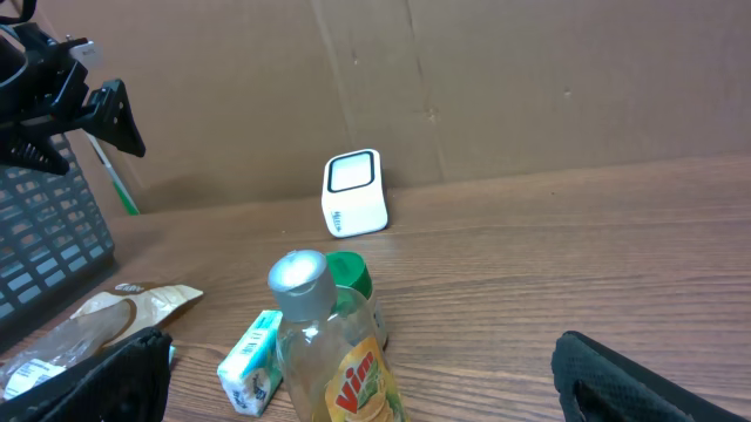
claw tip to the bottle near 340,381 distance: 116 mm
